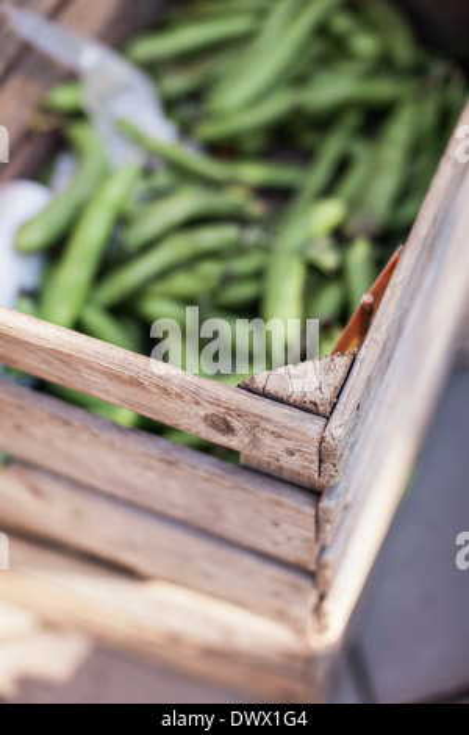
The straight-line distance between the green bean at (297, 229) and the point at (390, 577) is 25.1 centimeters.
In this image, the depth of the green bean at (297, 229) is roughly 73.2 centimeters.
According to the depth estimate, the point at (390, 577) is 79.2 centimeters from the camera.
